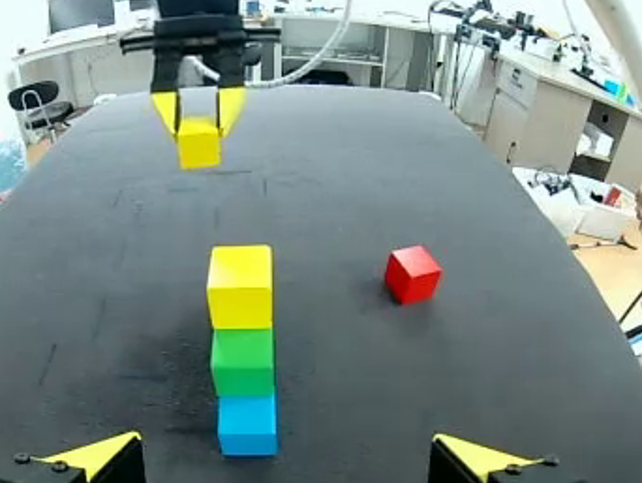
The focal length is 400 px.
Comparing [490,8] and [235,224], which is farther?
[490,8]

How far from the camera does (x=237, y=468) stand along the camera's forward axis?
19.0 cm

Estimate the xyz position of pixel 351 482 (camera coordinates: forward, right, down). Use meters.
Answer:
(0.190, 0.020, 0.132)

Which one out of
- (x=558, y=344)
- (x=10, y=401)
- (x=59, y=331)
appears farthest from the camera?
(x=558, y=344)

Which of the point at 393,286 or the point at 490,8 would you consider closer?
the point at 393,286

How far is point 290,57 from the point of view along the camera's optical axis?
2.585 meters

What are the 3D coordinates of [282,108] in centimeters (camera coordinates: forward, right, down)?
(62.3, -5.9, -22.0)

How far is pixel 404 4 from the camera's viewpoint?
2506 millimetres

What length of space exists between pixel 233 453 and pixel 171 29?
0.319m

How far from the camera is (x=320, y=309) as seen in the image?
0.292m

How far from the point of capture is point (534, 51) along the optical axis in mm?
2448

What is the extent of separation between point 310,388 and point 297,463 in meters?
0.052

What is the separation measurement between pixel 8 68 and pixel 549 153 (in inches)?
136.71

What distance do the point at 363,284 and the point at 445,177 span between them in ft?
0.768

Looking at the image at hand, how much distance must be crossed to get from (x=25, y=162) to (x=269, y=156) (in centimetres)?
184.5

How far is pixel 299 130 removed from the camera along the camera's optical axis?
1.812 feet

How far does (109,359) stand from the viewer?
0.236m

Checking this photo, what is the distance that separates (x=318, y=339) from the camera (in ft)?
0.885

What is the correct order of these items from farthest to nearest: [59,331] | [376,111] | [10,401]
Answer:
[376,111], [59,331], [10,401]

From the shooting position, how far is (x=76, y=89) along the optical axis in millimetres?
2771

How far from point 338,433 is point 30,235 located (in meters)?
0.363

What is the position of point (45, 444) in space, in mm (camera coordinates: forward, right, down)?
(178, -171, 122)

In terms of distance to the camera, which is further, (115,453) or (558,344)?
(558,344)
